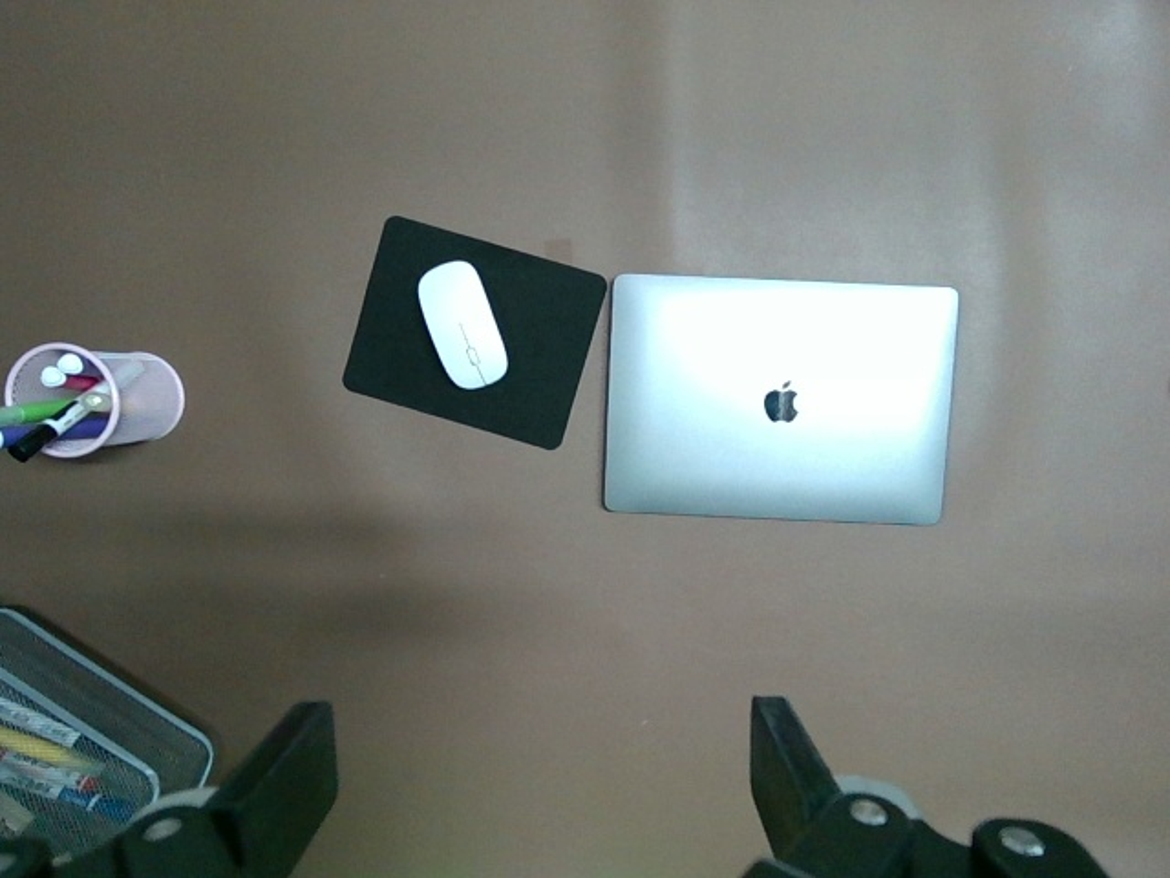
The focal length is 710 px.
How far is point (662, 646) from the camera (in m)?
0.654
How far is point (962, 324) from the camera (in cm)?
62.3
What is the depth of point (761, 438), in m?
0.632
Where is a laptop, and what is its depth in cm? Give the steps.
Pixel: (770, 397)
Endpoints: (609, 392), (949, 406)
Size in the image = sqrt((949 - 609)^2 + (406 - 392)^2) = 340 px
True size ≈ 30.1 cm
Depth = focal length * true size / size in the image = 710 * 30.1 / 340 = 62.9 cm
